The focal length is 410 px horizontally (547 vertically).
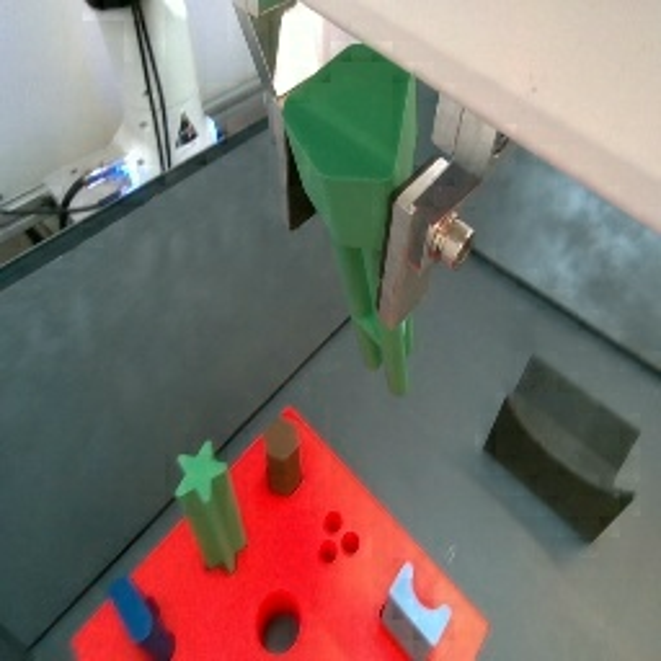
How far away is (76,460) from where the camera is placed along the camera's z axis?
14.54 inches

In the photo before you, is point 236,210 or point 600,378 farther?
point 600,378

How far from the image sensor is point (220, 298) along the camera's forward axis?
450 mm

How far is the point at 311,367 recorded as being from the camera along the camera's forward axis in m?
0.511

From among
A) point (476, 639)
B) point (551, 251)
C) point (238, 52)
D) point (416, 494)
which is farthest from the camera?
point (238, 52)

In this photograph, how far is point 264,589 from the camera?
1.074 ft

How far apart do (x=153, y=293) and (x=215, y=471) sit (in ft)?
0.655

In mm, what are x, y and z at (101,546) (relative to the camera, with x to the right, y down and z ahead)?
(-208, 150, 377)

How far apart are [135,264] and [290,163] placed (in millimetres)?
320

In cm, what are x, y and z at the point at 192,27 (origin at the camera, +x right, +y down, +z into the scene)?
(-28.6, -50.4, 87.9)

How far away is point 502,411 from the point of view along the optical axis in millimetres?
410

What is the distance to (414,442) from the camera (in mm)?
457

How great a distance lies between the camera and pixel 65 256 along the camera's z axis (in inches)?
14.62

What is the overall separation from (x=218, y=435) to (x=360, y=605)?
0.673 feet

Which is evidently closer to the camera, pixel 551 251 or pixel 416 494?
pixel 416 494

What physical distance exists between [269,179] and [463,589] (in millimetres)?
391

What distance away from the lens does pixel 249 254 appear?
0.470 metres

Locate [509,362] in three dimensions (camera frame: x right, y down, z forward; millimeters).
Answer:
(241, 29, 519)

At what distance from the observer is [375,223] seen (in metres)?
0.118

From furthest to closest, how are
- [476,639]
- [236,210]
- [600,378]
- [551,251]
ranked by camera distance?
[551,251] → [600,378] → [236,210] → [476,639]

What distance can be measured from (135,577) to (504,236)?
568 millimetres

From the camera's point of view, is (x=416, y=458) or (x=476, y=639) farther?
(x=416, y=458)

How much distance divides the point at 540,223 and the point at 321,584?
48.7cm
